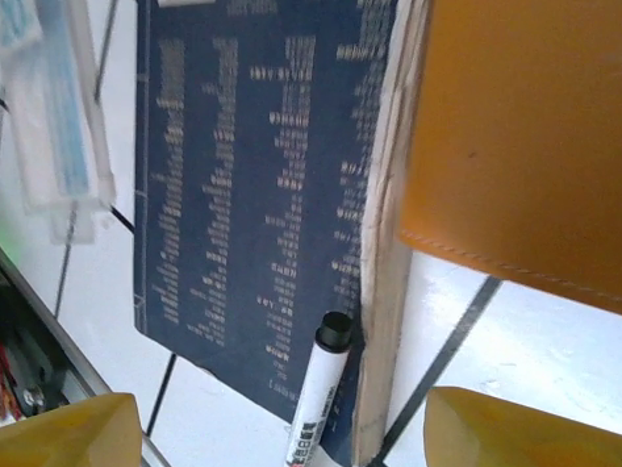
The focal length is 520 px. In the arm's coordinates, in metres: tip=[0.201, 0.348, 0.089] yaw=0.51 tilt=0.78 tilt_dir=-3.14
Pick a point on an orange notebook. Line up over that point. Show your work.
Orange notebook: pixel (558, 91)
Spot straight below the gripper: (452, 318)
Error right in the image ≈ 0.030 m
Error up in the image ≈ 0.059 m
Image right, in the arm's axes = (cos(yaw), sin(yaw)) = (cos(0.51), sin(0.51)) = (0.873, 0.488)
Image up, in the arm's axes = (-sin(yaw), cos(yaw)) = (-0.488, 0.873)
Move = error right × image right + error up × image up = 0.030 × (0.873, 0.488) + 0.059 × (-0.488, 0.873) = (-0.003, 0.066) m
Target = tip + move = (0.201, 0.348) + (-0.003, 0.066) = (0.198, 0.414) m
Length of the move = √((-0.003)² + 0.066²) = 0.066 m
Already lined up (within 0.02 m)? 0.066 ≥ 0.02, so no
